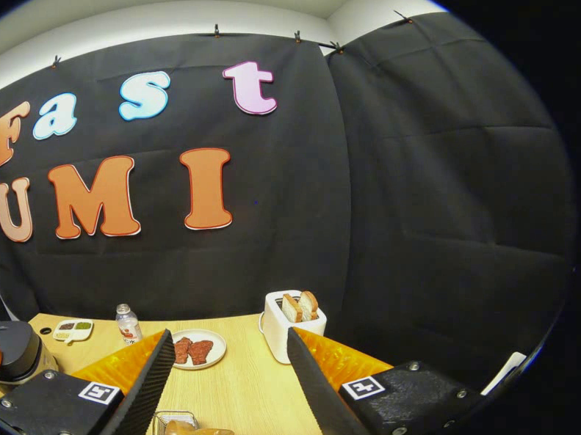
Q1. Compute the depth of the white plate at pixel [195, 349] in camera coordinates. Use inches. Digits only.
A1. 21.0

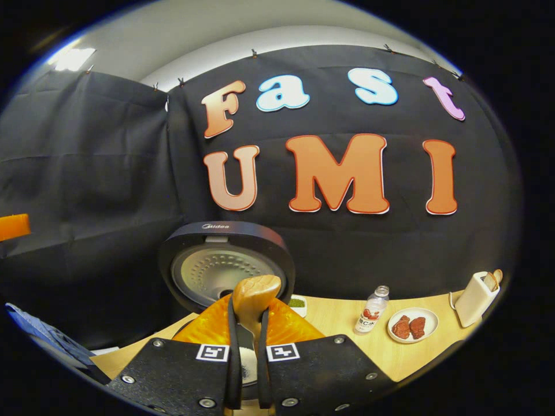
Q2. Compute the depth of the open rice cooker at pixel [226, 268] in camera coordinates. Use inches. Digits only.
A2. 10.1

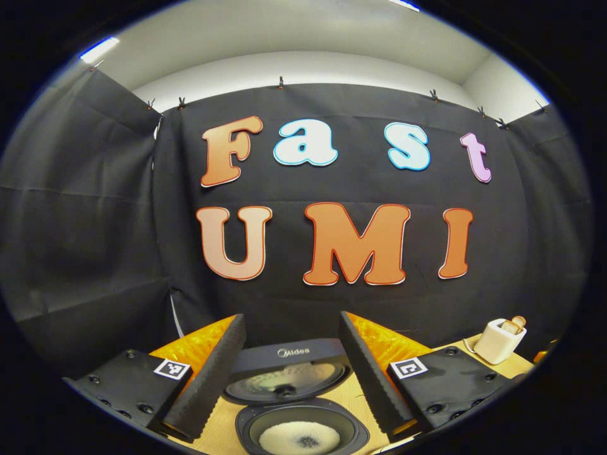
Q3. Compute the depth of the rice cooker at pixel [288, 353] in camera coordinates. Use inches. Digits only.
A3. 7.6

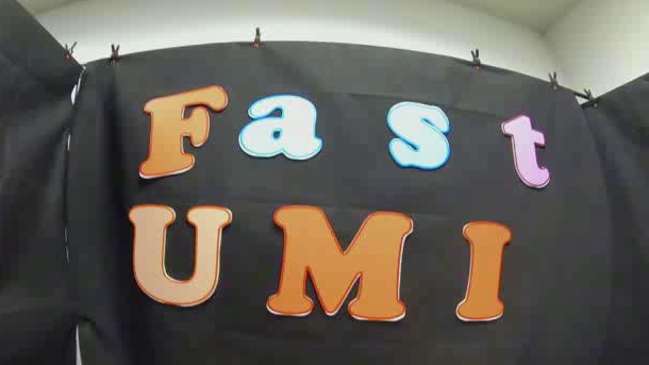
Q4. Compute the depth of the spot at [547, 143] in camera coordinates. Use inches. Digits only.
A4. 39.7

